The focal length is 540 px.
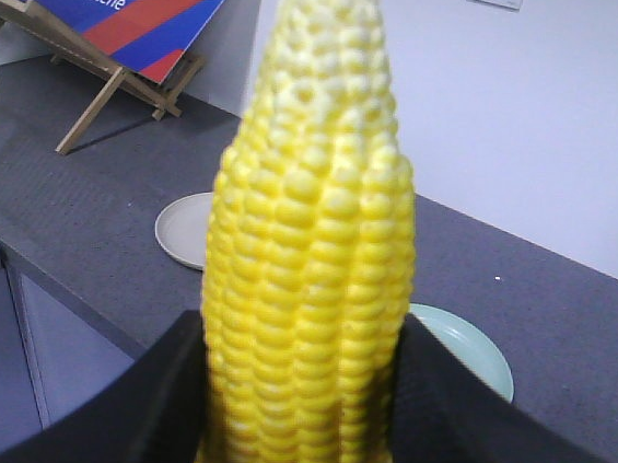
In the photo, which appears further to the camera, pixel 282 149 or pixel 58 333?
pixel 58 333

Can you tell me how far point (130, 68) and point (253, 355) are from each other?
102.1 centimetres

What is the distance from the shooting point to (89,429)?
0.075m

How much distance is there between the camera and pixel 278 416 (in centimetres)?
7.7

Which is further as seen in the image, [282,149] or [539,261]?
[539,261]

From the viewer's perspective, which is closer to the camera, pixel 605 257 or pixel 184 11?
pixel 605 257

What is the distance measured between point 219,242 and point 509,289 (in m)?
0.839

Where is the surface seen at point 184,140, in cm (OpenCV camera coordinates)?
(-26.0, -19.1, 113.1)

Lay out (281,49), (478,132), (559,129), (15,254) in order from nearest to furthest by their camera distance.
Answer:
(281,49) < (15,254) < (559,129) < (478,132)

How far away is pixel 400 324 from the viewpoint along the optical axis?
0.343 ft

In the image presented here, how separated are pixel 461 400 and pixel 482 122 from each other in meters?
0.931

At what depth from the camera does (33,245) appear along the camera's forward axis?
0.814 m

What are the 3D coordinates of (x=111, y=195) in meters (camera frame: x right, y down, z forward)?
(-0.343, -0.063, 0.940)

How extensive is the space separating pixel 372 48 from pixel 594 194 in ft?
3.026

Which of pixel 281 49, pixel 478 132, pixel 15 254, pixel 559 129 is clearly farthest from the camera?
pixel 478 132

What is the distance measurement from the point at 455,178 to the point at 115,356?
661 millimetres

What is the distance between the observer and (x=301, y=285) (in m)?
0.092

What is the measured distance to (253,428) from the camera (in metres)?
0.074

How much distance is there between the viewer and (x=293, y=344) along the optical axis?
96mm

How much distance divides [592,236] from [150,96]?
87.7 centimetres

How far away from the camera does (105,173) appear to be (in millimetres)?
989

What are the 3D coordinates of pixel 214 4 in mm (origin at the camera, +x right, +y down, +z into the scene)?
(-173, -420, 995)

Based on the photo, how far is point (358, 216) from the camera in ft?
0.295
